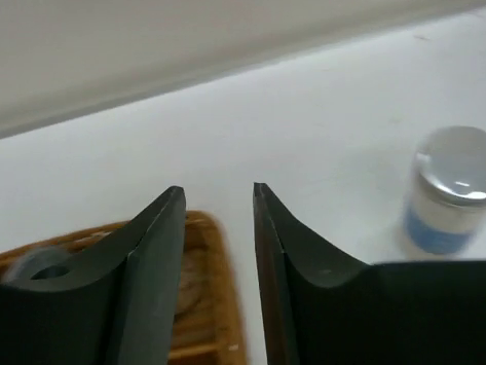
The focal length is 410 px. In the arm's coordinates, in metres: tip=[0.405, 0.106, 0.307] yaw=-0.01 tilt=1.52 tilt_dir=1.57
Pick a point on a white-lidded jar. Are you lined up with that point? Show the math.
White-lidded jar: pixel (461, 163)
Spot straight below the gripper: (307, 343)
Gap right in the picture ≈ 0.131 m
Gap up in the picture ≈ 0.077 m
Picture right, in the arm's axes = (cos(yaw), sin(yaw)) = (cos(-0.01), sin(-0.01)) = (1.000, -0.010)
Picture up, in the arm's axes = (-sin(yaw), cos(yaw)) = (0.010, 1.000)
Move = gap right × picture right + gap up × picture up = 0.131 × (1.000, -0.010) + 0.077 × (0.010, 1.000) = (0.132, 0.076) m
Target = tip + move = (0.405, 0.106) + (0.132, 0.076) = (0.537, 0.182) m
Distance to move = √(0.132² + 0.076²) = 0.152 m
Lined up (within 0.02 m)? 0.152 ≥ 0.02, so no
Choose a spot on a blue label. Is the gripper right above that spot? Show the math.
Blue label: pixel (430, 240)
Spot straight below the gripper: (307, 343)
Gap right in the picture ≈ 0.113 m
Gap up in the picture ≈ 0.058 m
Picture right, in the arm's axes = (cos(yaw), sin(yaw)) = (cos(-0.01), sin(-0.01)) = (1.000, -0.010)
Picture up, in the arm's axes = (-sin(yaw), cos(yaw)) = (0.010, 1.000)
Move = gap right × picture right + gap up × picture up = 0.113 × (1.000, -0.010) + 0.058 × (0.010, 1.000) = (0.114, 0.057) m
Target = tip + move = (0.405, 0.106) + (0.114, 0.057) = (0.519, 0.163) m
Distance to move = √(0.114² + 0.057²) = 0.127 m
Lined up (within 0.02 m)? 0.127 ≥ 0.02, so no
